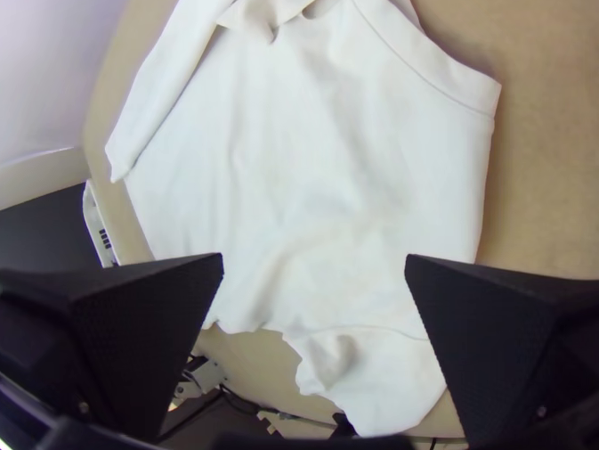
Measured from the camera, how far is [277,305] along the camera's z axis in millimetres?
352

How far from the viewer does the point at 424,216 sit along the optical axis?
203 millimetres

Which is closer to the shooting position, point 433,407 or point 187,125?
point 433,407

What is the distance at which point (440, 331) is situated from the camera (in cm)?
8.4

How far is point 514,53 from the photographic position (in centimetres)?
12.6

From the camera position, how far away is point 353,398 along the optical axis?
0.32 m

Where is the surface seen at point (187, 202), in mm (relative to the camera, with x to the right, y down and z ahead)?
(-150, -27, 389)

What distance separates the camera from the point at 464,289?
7.1 cm

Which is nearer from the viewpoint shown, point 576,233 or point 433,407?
point 576,233

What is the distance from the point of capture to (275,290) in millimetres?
341

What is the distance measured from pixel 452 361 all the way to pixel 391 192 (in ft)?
0.50

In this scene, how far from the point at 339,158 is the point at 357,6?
0.11m

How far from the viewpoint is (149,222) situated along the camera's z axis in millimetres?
505

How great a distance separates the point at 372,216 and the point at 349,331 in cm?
12.2

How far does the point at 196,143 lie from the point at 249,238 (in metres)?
0.13

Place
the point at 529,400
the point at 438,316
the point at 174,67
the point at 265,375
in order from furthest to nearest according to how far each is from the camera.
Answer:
the point at 265,375, the point at 174,67, the point at 438,316, the point at 529,400

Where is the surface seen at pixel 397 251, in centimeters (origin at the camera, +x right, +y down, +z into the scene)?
(7.5, 2.2, 22.9)

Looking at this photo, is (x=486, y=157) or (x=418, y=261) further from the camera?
(x=486, y=157)

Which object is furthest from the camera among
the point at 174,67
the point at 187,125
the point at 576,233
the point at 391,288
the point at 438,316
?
the point at 187,125

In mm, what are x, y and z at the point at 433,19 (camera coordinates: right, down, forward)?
(84, -128, 147)

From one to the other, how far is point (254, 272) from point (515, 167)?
28.5 centimetres

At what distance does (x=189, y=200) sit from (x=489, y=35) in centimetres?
37.2

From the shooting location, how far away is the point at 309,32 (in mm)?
197
